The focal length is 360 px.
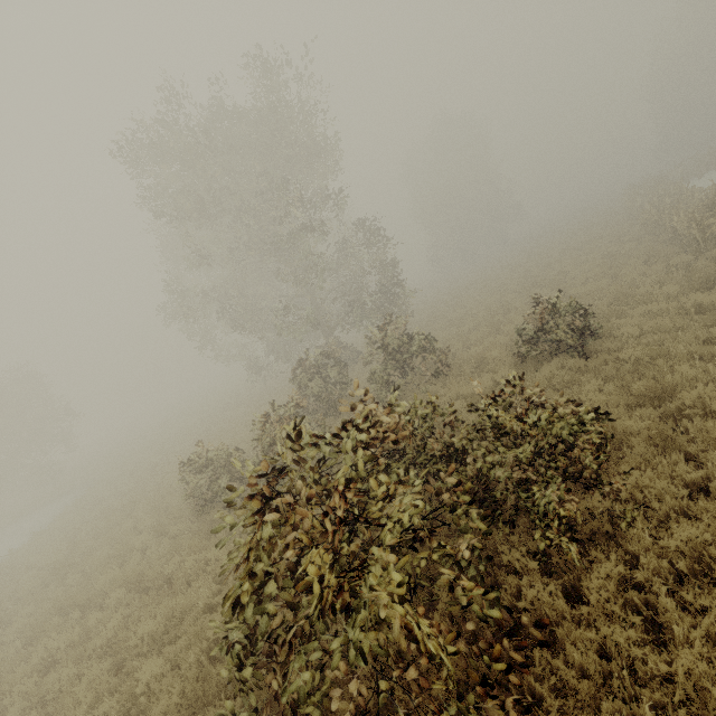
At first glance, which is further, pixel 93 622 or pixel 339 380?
pixel 339 380

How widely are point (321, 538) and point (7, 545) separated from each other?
30497 millimetres

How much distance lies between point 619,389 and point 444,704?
6793 mm

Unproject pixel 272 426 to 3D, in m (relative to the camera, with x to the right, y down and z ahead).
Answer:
(-2.41, 1.93, 10.06)

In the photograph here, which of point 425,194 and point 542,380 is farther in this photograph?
point 425,194

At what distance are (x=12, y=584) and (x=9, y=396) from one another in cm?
2281

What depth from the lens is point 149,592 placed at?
9031 millimetres

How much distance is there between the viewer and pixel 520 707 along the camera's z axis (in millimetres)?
3348

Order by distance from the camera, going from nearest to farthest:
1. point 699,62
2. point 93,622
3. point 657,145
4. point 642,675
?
point 642,675
point 93,622
point 699,62
point 657,145

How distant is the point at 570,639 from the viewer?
13.5 ft

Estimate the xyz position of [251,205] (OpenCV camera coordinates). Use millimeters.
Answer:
(-5400, -7718, 18094)

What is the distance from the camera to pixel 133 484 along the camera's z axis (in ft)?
63.7

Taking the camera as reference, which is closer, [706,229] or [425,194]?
[706,229]

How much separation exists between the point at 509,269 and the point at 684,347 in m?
20.4

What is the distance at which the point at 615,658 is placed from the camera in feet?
12.6

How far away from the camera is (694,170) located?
32219 millimetres

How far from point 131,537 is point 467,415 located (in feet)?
40.1

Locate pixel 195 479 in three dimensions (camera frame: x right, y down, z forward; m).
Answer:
(-4.91, 3.66, 10.80)

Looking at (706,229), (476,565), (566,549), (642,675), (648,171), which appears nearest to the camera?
(642,675)
